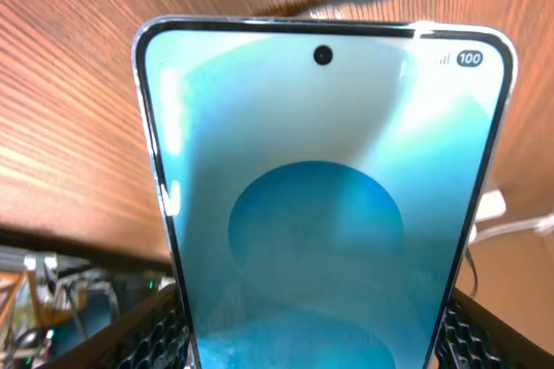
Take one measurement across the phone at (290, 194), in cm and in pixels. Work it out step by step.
Physical size: about 6.8 cm
Edge pixels: (157, 192), (477, 197)
Apparent size = sqrt((477 - 157)^2 + (197 - 192)^2) = 320 px
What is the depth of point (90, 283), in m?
0.413
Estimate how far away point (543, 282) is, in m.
0.774
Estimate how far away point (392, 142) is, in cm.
6.4
